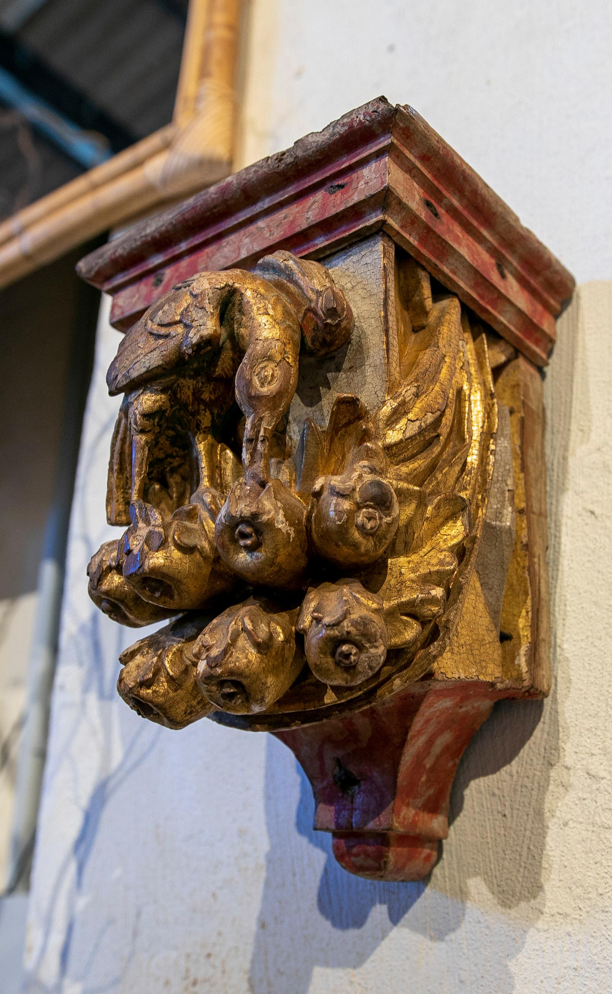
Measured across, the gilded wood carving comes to 17.0 centimeters.
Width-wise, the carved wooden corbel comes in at 20.5 centimeters.
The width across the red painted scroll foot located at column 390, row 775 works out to 10.5 centimeters.
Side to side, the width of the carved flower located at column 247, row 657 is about 4.8 centimeters.
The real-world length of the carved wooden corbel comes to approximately 35.3 centimeters.
